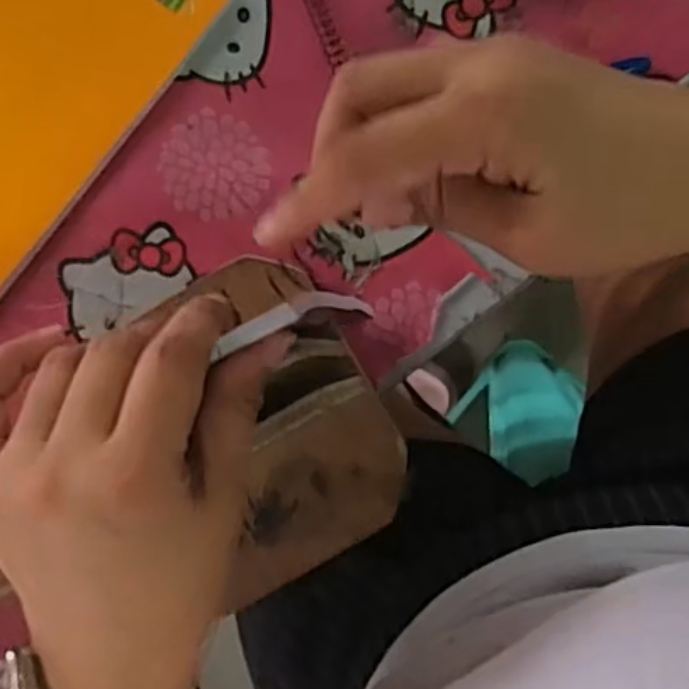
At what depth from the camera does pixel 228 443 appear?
26.9 cm

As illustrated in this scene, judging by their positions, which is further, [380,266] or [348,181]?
[380,266]

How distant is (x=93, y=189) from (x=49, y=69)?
75mm

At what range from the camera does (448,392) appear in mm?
1111

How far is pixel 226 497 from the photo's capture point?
0.27m

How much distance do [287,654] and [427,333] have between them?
20.2 cm

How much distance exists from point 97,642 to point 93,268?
0.28m

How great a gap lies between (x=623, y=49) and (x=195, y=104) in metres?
0.24

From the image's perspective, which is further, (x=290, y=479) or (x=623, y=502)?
(x=290, y=479)

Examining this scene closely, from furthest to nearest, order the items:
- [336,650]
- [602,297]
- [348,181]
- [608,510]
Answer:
[602,297]
[336,650]
[608,510]
[348,181]

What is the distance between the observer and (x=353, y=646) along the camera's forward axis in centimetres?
44.8

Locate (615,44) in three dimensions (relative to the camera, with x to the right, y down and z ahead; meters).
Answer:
(0.147, -0.163, 0.432)

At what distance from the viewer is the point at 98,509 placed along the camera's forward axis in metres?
0.23

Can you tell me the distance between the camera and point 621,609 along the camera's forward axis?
0.25 metres

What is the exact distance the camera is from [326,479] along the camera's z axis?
465 mm

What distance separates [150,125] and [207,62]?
5.0 cm

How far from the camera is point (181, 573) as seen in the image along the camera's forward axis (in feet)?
0.85

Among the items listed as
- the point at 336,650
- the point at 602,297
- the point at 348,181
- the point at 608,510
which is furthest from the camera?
the point at 602,297

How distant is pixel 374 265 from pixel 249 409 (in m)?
0.21

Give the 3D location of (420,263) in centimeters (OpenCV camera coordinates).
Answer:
(4.3, -4.5, 46.2)

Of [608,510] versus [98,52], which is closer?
[608,510]

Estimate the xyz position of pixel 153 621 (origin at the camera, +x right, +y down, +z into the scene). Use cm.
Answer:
(-5.7, 8.3, 25.9)

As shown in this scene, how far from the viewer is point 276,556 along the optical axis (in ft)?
1.55
